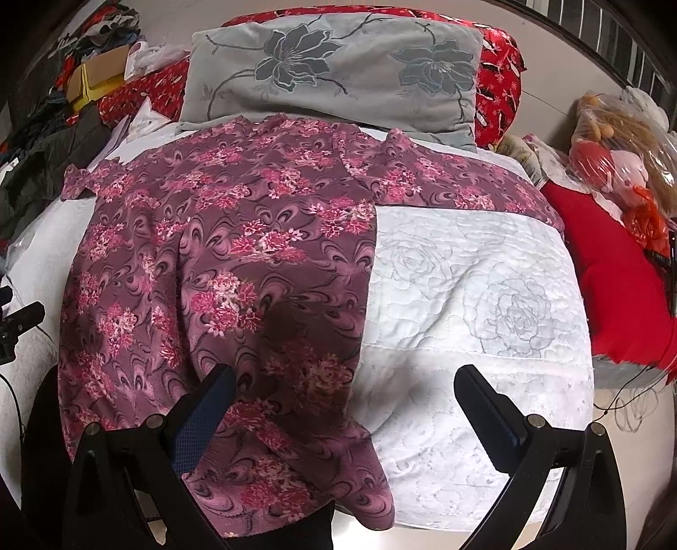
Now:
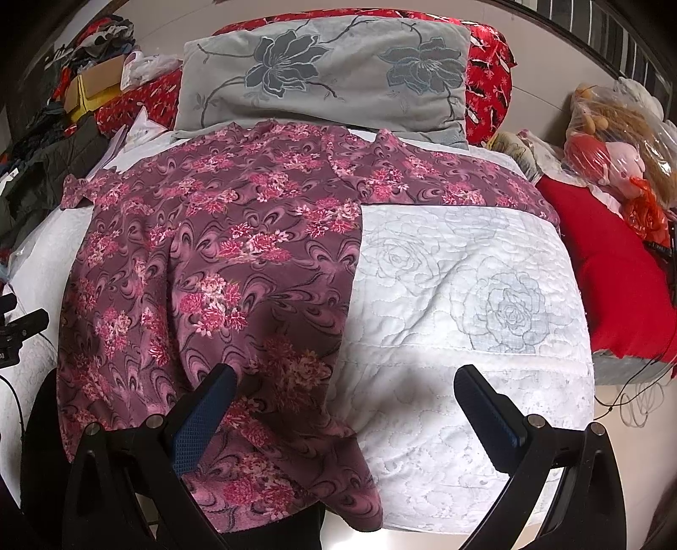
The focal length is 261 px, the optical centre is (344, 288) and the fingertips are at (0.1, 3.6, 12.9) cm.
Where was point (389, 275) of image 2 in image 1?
[404, 277]
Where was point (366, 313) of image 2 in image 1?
[382, 315]
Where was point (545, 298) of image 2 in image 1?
[550, 304]
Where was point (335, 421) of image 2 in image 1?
[353, 423]
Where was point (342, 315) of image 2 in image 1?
[360, 318]
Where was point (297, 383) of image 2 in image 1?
[317, 387]
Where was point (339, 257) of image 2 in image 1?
[355, 258]
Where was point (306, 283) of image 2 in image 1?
[324, 284]
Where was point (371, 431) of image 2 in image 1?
[386, 432]
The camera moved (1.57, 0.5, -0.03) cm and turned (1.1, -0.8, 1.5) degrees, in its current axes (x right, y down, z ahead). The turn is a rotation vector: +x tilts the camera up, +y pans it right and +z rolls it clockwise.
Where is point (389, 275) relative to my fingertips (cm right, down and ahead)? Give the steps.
In image 1: (404, 277)
Lens distortion: small
Corrected for the turn = (404, 277) rotated by (-1.1, 0.8, -1.5) degrees = (408, 280)
Shift in x = 408 - 389 = 19 px
Pixels from centre = 408 - 344 = 64 px
Depth = (focal length × move right - pixels from centre × move ahead) / shift = (261 × 1.57 - 64 × (-0.03)) / 19 = (409.77 - (-1.92)) / 19 = 411.69 / 19 = 21.7 cm
Right of the camera ≈ 3.9 cm
Down from the camera ≈ -1.2 cm
Offset = (right, down, depth) - fingertips = (3.9, -1.2, 21.7) - (0.1, 3.6, 12.9) = (3.8, -4.8, 8.8) cm
Is that point where the fingertips would close? no
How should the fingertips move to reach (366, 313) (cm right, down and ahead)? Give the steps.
In image 1: (382, 315)
Lens distortion: small
Corrected for the turn = (382, 315) rotated by (-1.1, 0.8, -1.5) degrees = (387, 319)
Shift in x = 387 - 366 = 21 px
Pixels from centre = 387 - 344 = 43 px
Depth = (focal length × move right - pixels from centre × move ahead) / shift = (261 × 1.57 - 43 × (-0.03)) / 21 = (409.77 - (-1.29)) / 21 = 411.06 / 21 = 19.6 cm
Right of the camera = (x - centre x) × depth / focal length = (366 - 344) × 19.6 / 261 = 1.7 cm
Down from the camera = (y - centre y) × depth / focal length = (313 - 288) × 19.6 / 261 = 1.9 cm
Offset = (right, down, depth) - fingertips = (1.7, 1.9, 19.6) - (0.1, 3.6, 12.9) = (1.6, -1.7, 6.7) cm
Is that point where the fingertips would close? no
